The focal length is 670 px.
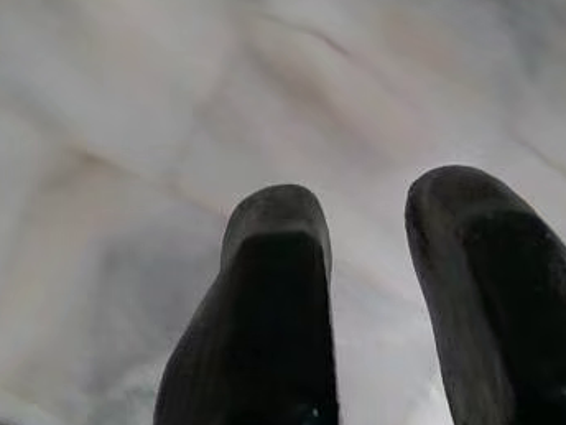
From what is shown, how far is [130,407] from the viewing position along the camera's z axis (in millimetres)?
651

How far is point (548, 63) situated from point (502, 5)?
8.8cm

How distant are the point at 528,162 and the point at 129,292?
41.2cm

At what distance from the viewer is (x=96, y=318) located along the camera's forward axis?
2.159 ft

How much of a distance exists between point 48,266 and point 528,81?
0.515 m

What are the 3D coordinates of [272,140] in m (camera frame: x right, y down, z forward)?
(-0.010, -0.070, 0.660)

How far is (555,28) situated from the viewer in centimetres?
71.7

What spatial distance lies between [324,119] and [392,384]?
0.869 feet

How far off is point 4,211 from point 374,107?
38.6 cm

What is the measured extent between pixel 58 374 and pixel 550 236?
652 mm

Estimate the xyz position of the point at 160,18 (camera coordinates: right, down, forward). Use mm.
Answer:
(-134, -212, 737)

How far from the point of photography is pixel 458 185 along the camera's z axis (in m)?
0.090

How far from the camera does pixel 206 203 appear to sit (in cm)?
66.0

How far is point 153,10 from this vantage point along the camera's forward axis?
0.742 metres

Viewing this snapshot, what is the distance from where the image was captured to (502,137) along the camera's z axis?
2.143ft

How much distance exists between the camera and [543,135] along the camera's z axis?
2.161 feet

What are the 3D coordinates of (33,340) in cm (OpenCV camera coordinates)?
(-24.4, 12.5, 65.9)

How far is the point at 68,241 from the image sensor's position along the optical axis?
667mm
